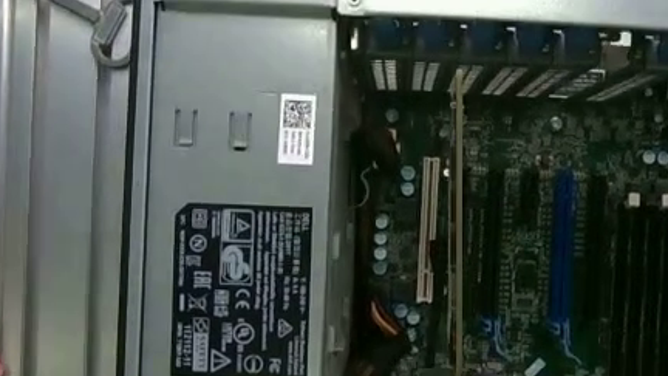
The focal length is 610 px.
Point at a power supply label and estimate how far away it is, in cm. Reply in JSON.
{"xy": [241, 305], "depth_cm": 22.3}
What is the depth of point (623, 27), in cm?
22.3
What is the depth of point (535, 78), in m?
0.302
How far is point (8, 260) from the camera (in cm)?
38.1
